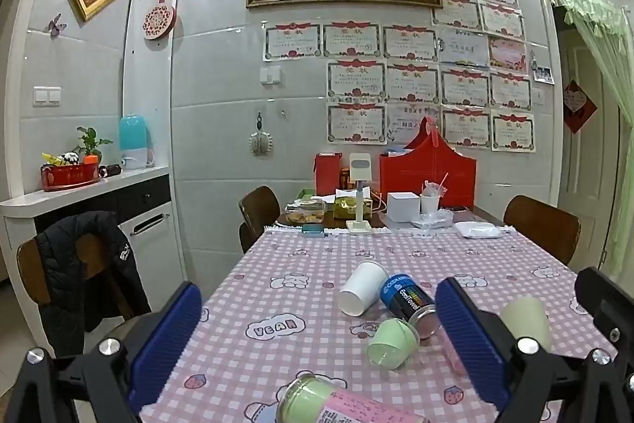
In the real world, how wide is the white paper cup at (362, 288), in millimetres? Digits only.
64
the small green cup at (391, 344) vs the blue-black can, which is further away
blue-black can
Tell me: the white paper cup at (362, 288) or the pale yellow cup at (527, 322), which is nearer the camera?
pale yellow cup
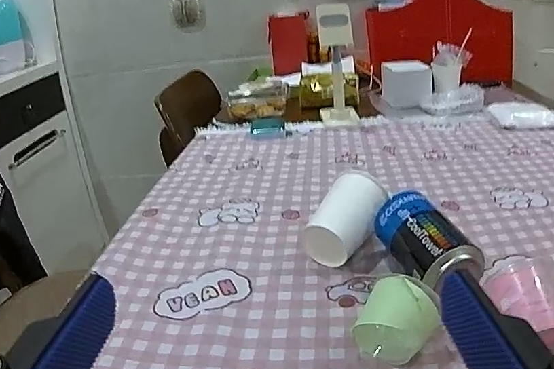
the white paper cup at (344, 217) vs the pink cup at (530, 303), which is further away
white paper cup
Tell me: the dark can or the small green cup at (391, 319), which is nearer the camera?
small green cup
